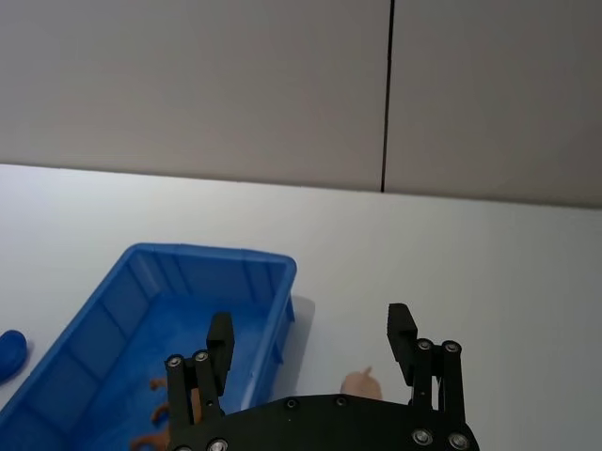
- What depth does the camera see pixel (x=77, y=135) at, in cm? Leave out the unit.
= 63.1
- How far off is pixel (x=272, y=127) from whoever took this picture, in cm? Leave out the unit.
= 52.2
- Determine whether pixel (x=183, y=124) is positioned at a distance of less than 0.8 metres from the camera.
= Yes
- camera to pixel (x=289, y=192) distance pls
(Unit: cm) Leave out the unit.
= 55.2
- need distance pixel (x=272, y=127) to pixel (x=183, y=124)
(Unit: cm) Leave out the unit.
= 14.3
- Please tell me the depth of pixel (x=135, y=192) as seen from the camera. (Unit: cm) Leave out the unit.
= 59.1
